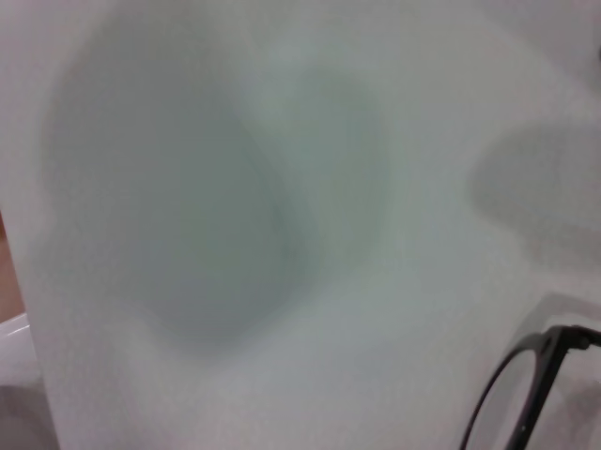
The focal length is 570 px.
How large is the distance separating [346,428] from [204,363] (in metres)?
0.057

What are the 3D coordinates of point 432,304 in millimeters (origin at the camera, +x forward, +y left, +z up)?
(204, -45, -28)

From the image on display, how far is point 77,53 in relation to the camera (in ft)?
0.761

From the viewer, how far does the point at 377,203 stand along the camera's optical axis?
8.32 inches

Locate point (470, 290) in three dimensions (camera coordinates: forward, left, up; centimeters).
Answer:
(20.3, -5.8, -2.3)

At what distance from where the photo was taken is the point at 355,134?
216mm

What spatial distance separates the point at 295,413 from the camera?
0.205 meters

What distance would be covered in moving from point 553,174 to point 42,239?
0.636ft

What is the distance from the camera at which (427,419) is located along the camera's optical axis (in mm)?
200

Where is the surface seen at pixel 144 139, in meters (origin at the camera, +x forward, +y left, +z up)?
(0.224, 0.064, 0.034)

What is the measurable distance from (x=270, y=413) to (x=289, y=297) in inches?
1.66

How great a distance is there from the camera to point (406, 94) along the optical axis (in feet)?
0.707

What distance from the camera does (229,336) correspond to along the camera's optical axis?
211 mm

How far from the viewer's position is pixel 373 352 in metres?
0.205

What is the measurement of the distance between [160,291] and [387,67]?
12.1 centimetres

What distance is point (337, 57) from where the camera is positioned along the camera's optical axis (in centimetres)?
22.0

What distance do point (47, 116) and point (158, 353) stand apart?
105 millimetres

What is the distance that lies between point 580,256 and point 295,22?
137 mm
